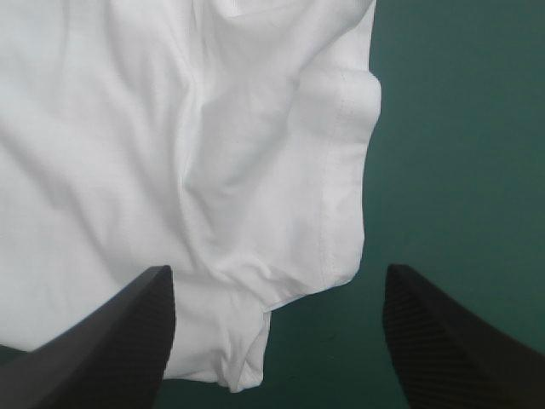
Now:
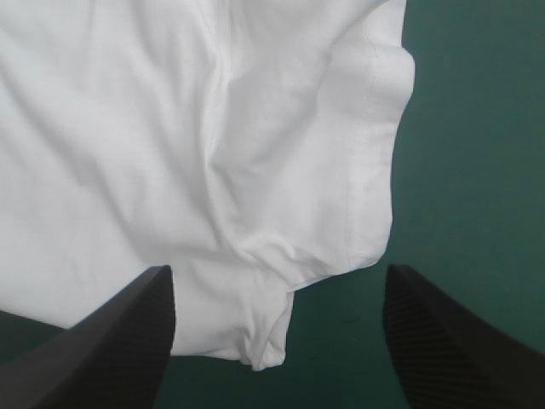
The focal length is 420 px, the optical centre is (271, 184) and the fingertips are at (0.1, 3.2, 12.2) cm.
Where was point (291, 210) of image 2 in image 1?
[266, 231]
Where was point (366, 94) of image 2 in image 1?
[335, 116]
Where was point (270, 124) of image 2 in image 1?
[242, 147]
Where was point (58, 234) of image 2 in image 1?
[31, 258]
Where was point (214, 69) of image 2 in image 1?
[187, 93]
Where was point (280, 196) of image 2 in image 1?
[254, 217]
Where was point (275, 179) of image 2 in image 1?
[249, 200]
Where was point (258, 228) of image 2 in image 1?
[233, 249]
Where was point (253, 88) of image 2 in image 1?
[225, 112]
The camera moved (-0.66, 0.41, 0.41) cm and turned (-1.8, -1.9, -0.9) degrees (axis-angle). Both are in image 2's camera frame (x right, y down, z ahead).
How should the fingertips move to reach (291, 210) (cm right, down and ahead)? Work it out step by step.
Match in image 1: (266, 231)
Lens distortion: small
Corrected for the turn = (266, 231) rotated by (1.8, 1.9, 0.9) degrees = (279, 218)
Shift in x = 279 − 291 = -12 px
Pixels from centre = 279 − 271 = 8 px
Depth = (focal length × move right − pixels from centre × move ahead) / shift = (420 × (-0.66) − 8 × 0.41) / (-12) = (-277.2 − 3.28) / (-12) = -280.48 / (-12) = 23.4 cm
Right of the camera = (x − centre x) × depth / focal length = (291 − 271) × 23.4 / 420 = 1.1 cm
Down from the camera = (y − centre y) × depth / focal length = (210 − 184) × 23.4 / 420 = 1.4 cm
From the fingertips = (right, down, depth) − fingertips = (1.1, 1.4, 23.4) − (0.1, 3.2, 12.2) = (1.0, -1.8, 11.2) cm
If I closed now, would that point be between the fingertips? no
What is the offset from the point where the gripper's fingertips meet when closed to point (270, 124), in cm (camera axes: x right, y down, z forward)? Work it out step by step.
Match in image 1: (242, 147)
Lens distortion: small
Corrected for the turn = (242, 147) rotated by (1.8, 1.9, 0.9) degrees = (257, 133)
Shift in x = 257 − 270 = -13 px
Pixels from centre = 257 − 271 = -14 px
Depth = (focal length × move right − pixels from centre × move ahead) / shift = (420 × (-0.66) − (-14) × 0.41) / (-13) = (-277.2 − (-5.74)) / (-13) = -271.46 / (-13) = 20.9 cm
Right of the camera = (x − centre x) × depth / focal length = (270 − 271) × 20.9 / 420 = 0.0 cm
Down from the camera = (y − centre y) × depth / focal length = (124 − 184) × 20.9 / 420 = -3.0 cm
From the fingertips = (right, down, depth) − fingertips = (0.0, -3.0, 20.9) − (0.1, 3.2, 12.2) = (-0.1, -6.2, 8.7) cm
If I closed now, would that point be between the fingertips? no
